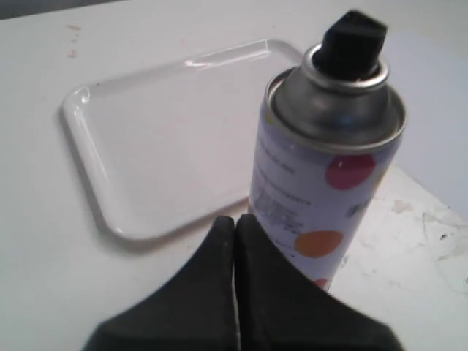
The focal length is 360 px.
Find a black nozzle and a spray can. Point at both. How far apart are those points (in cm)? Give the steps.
Black nozzle: at (346, 56), depth ≈ 12.7 cm
Spray can: at (332, 124), depth ≈ 13.2 cm
Offset across the image ≈ 2.4 cm
Depth offset = 13.2 - 12.7 = 0.5 cm
Total distance = √(offset across the image² + depth offset²) = √(2.4² + 0.5²) = 2.5 cm
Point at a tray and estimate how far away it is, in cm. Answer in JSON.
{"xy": [163, 134], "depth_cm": 32.2}
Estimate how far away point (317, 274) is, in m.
0.19
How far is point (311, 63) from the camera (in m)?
0.14
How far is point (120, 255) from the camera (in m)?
0.24
